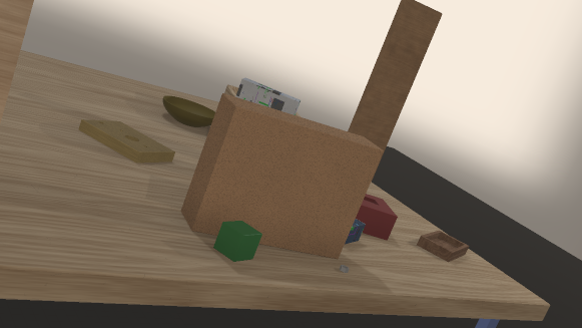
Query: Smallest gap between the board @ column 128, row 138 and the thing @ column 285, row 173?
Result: ~5.7 in
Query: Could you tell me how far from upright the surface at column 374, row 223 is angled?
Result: ~0 degrees
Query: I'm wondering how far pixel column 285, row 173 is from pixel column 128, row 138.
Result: ~11.5 in
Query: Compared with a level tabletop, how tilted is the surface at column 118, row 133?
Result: ~1 degree
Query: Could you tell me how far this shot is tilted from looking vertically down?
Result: ~77 degrees
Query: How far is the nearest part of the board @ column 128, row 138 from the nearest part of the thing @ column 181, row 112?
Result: ~6.9 in
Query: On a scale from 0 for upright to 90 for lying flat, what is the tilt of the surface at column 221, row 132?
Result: ~1 degree
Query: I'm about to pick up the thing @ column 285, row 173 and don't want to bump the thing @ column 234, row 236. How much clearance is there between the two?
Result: ~0.7 in
